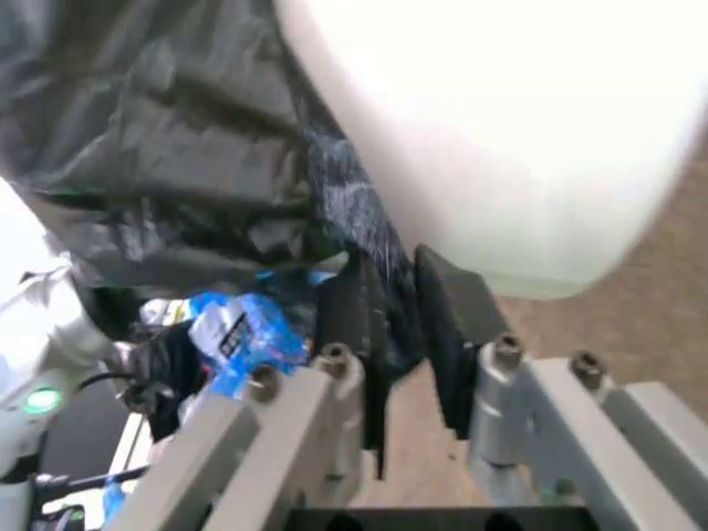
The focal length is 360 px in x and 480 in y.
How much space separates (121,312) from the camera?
30.0 centimetres

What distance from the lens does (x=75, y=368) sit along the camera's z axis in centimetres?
29.3

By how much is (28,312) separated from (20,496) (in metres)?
0.14

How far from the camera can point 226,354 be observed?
3.047ft

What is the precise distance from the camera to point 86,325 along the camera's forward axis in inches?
11.36

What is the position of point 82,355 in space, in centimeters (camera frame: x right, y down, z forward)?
(-22.1, 5.3, 29.3)

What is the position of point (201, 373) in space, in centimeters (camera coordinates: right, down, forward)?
(-45.0, 23.5, 108.5)

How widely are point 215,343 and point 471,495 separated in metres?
0.72

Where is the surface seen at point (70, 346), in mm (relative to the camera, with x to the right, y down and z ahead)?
(-226, 46, 286)

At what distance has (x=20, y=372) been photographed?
272 mm

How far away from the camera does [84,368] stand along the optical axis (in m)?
0.30

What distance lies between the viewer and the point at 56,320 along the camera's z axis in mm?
282

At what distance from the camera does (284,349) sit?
2.364 ft

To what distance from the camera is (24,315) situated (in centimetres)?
27.9
